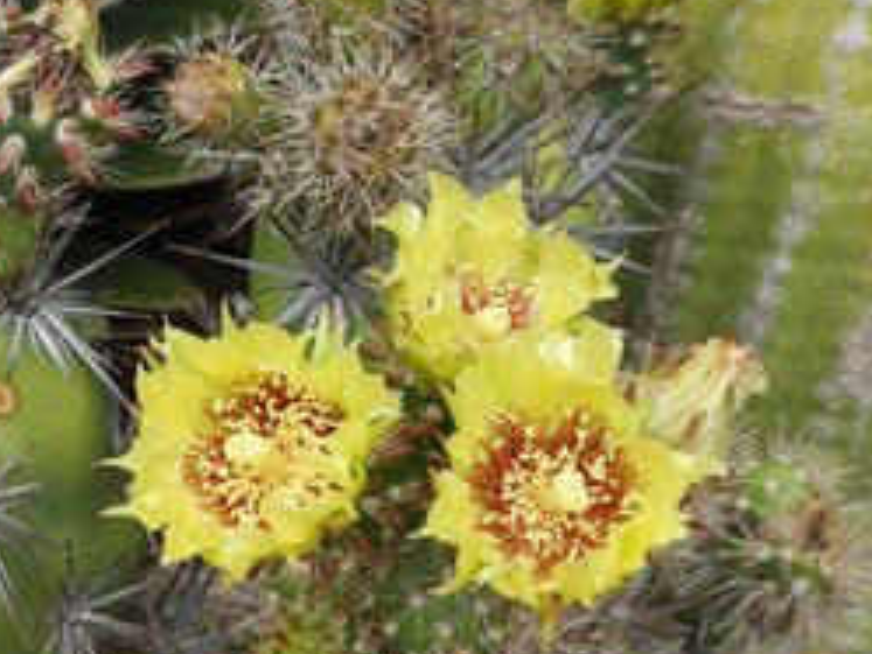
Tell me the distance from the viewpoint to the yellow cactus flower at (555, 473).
21.5 inches
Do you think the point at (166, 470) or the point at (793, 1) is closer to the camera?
The point at (166, 470)
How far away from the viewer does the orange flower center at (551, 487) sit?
21.2 inches
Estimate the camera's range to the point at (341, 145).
24.4 inches
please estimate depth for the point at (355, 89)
24.5 inches
